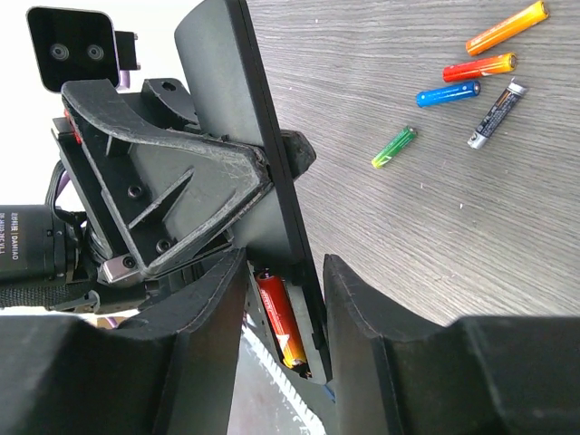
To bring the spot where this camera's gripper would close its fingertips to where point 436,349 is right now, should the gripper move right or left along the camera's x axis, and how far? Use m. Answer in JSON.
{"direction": "right", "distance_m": 0.021}

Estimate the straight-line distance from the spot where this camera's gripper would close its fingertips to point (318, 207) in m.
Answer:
0.222

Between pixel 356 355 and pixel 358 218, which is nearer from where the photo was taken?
pixel 356 355

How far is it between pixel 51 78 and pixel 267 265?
157mm

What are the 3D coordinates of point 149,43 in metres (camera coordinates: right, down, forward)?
(-0.234, -0.286, 0.581)

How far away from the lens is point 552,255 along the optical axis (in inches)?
7.84

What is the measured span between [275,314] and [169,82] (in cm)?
14.1

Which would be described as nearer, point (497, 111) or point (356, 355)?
point (356, 355)

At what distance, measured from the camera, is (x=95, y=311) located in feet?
0.909

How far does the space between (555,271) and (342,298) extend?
170mm

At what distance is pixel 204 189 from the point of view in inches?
5.37

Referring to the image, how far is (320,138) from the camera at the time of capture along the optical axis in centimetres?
35.9

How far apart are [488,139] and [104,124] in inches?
8.59

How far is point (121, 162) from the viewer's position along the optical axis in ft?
0.550

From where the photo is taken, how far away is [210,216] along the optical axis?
138 millimetres

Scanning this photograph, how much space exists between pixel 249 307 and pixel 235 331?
0.377 metres

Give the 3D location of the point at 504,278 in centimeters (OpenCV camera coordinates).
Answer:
(13.4, 3.8, 22.1)

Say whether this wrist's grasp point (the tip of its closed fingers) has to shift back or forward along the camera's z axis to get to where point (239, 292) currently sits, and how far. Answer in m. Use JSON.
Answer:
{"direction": "back", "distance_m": 0.022}

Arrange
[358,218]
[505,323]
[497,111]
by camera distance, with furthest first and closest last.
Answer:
[358,218]
[497,111]
[505,323]

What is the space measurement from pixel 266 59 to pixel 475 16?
0.262m

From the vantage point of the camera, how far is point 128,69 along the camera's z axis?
0.217 metres

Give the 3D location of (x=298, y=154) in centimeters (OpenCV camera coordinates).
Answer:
(0.3, -2.3, 12.8)

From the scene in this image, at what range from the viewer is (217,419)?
3.64 inches

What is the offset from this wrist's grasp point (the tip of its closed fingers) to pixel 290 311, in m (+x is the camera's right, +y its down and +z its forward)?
(0.002, 0.020, -0.007)

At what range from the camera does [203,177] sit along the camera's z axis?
134 mm

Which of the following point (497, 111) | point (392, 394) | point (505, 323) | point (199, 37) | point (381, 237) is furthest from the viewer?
point (381, 237)
